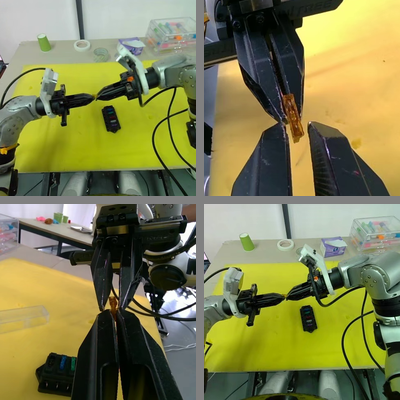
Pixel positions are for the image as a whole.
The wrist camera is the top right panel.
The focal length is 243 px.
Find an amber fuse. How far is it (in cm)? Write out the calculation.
Location: (292, 114)
Endpoints: (286, 94), (299, 139)
Apparent size = sqrt((299 - 286)^2 + (139 - 94)^2) = 47 px
Real size: about 2.0 cm
Distance = focal length * real size / apparent size = 243 * 2.0 / 47 = 10.3 cm
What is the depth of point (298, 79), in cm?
11.1
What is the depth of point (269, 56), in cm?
11.9
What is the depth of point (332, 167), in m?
0.067
